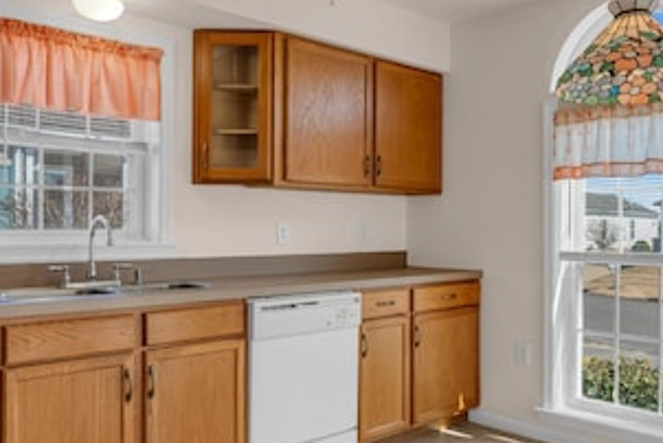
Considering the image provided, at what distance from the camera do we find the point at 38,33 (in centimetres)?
305

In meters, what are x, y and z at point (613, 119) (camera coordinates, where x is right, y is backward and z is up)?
(1.50, -3.35, 0.54)

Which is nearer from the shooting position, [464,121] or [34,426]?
[34,426]

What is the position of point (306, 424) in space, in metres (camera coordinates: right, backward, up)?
(-0.11, -3.19, -0.99)

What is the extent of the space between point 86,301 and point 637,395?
9.03 feet

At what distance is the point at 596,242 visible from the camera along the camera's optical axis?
3568 mm

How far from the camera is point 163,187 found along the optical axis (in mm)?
3411

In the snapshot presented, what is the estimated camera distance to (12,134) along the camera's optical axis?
3.06m

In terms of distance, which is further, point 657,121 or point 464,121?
point 464,121

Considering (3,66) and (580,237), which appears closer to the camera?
(3,66)

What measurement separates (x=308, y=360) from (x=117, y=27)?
1.84 meters

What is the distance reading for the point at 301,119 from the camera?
11.7 ft

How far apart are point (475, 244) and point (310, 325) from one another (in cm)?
139

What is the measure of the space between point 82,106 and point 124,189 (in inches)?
17.6

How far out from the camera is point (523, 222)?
3808mm

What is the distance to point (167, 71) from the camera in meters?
3.43

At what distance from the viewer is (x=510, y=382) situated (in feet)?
12.7

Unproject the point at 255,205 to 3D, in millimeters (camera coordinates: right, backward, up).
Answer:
(-409, -3766, 90)

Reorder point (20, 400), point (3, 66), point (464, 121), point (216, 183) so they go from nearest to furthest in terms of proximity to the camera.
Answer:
point (20, 400) → point (3, 66) → point (216, 183) → point (464, 121)

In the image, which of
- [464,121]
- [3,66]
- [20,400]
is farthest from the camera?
[464,121]

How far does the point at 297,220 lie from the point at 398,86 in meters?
1.04

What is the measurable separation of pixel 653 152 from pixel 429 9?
159 centimetres

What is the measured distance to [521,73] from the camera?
3.82 meters
